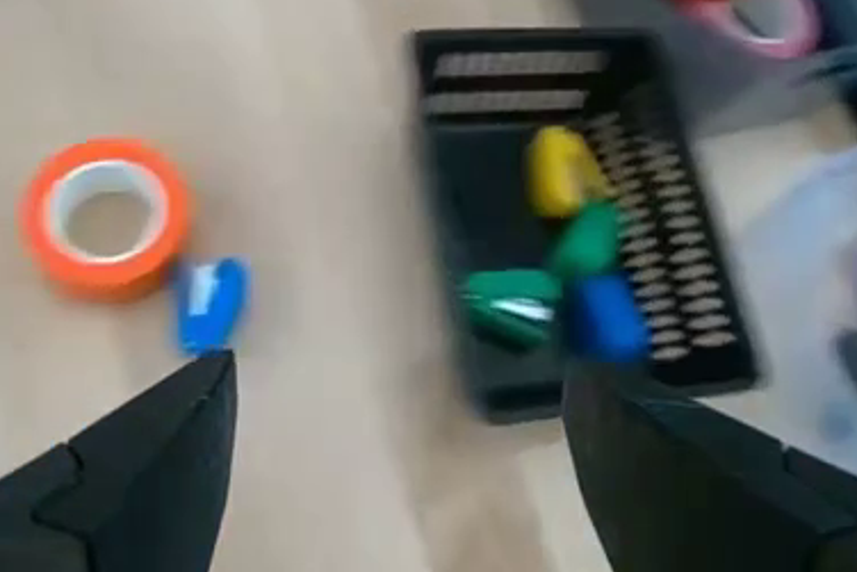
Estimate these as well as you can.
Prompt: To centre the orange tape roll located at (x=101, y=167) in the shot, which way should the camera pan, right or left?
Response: left

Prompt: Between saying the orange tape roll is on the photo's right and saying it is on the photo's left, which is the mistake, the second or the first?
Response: the first

